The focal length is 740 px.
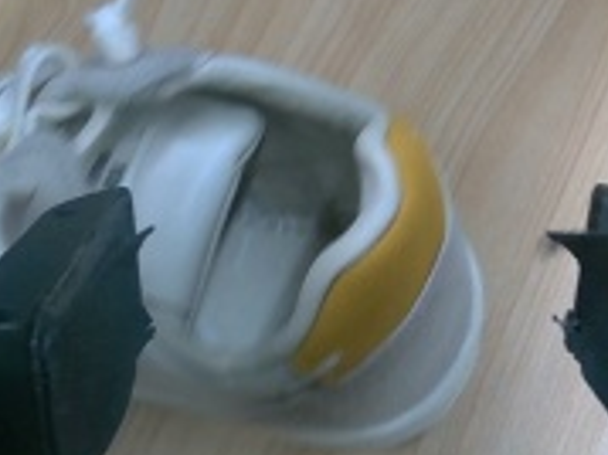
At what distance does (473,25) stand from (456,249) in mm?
74

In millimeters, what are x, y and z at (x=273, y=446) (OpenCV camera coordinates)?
(-7, 51, 168)

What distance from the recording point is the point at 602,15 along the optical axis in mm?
209

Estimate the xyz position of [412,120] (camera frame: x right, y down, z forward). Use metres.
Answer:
(0.030, -0.029, 0.202)

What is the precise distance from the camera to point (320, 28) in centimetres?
21.9

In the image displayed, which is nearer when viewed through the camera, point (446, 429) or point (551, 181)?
point (446, 429)

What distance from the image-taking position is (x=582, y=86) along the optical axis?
20.0 cm

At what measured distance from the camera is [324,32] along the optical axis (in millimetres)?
219

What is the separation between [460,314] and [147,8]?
5.35 inches

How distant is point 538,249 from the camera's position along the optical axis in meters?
0.18

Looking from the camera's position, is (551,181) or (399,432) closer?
(399,432)

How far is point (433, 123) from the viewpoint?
0.20 metres

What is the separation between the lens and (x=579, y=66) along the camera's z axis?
20.3cm

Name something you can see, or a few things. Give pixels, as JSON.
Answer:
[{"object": "yellow-heeled shoe", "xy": [154, 249]}]

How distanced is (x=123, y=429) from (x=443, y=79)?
12.5 cm

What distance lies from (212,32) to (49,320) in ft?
0.54

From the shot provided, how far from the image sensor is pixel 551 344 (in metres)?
0.17
